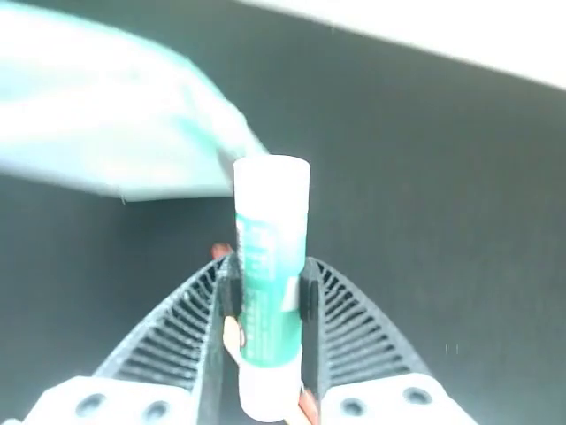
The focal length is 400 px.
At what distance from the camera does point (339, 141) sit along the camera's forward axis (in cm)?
36.7

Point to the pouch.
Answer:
(107, 133)

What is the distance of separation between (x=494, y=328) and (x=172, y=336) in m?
0.27

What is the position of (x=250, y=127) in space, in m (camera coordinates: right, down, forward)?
(-0.028, -0.077, 0.380)

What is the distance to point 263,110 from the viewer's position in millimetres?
388

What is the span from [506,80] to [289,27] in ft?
0.73

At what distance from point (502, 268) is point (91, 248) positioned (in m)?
0.33

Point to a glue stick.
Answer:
(271, 240)

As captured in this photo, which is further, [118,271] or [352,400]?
[118,271]

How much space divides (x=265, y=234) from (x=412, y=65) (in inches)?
13.20

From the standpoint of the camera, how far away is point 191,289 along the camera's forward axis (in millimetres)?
120

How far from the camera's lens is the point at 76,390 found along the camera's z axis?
0.08 metres

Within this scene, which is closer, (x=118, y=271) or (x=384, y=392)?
(x=384, y=392)

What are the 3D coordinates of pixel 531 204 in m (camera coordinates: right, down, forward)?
(0.208, -0.003, 0.332)

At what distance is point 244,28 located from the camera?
0.44 meters

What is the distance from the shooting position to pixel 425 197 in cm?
33.8

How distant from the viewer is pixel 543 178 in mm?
342

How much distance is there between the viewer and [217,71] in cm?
41.4

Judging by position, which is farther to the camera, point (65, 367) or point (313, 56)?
point (313, 56)
